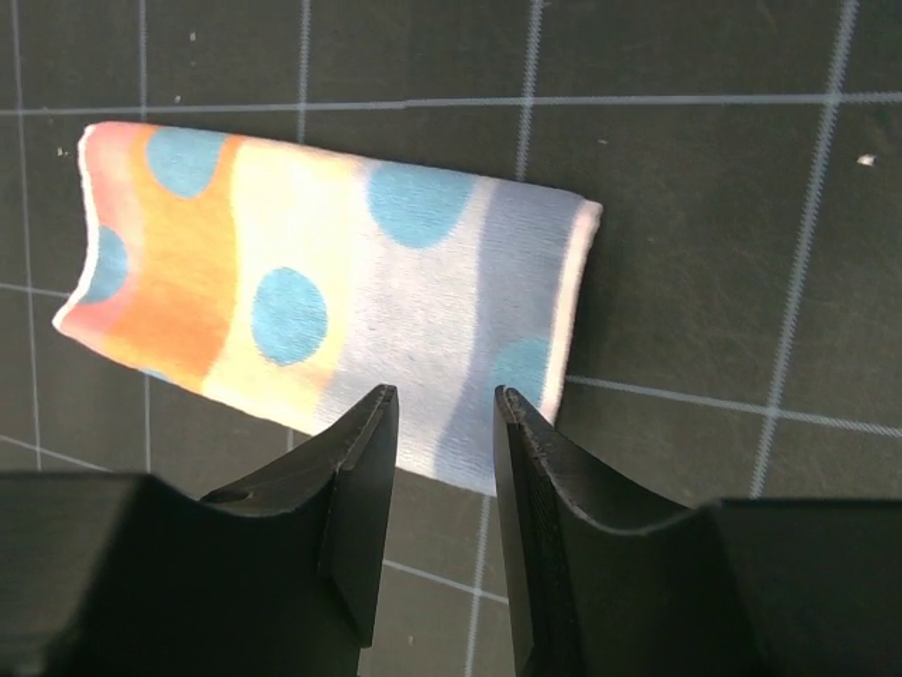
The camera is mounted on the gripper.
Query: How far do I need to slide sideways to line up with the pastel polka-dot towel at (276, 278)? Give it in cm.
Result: Left: 8.0 centimetres
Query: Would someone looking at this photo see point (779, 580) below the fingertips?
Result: Yes
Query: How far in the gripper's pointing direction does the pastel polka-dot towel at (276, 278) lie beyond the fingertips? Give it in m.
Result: 0.103 metres
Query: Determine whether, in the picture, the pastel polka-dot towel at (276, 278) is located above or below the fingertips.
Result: Above
